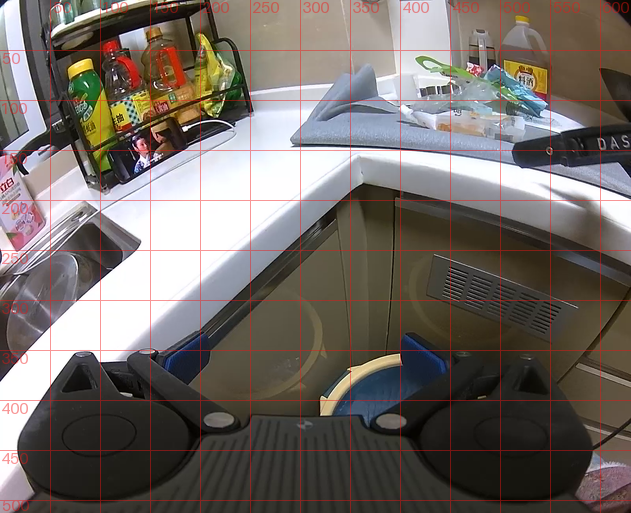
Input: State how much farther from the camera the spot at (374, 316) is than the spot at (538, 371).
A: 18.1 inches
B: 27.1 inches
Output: A
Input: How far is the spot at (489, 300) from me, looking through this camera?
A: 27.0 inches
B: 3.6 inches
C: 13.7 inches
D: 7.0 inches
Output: C
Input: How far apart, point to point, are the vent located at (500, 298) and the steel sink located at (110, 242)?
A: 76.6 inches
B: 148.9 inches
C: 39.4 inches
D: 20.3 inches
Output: D
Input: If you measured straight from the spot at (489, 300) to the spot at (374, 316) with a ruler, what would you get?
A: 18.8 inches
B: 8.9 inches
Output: B
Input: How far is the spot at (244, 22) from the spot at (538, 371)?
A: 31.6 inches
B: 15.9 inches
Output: A
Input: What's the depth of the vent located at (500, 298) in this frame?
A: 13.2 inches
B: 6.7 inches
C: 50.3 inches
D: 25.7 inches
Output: A
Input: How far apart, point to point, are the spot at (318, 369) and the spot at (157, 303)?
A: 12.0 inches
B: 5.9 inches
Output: A
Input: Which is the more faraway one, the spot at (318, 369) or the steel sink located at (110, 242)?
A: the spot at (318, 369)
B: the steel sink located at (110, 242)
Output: A
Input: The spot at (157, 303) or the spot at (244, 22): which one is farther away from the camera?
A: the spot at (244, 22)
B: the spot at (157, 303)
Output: A
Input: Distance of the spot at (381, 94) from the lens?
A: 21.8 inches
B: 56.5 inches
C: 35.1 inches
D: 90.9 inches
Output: A
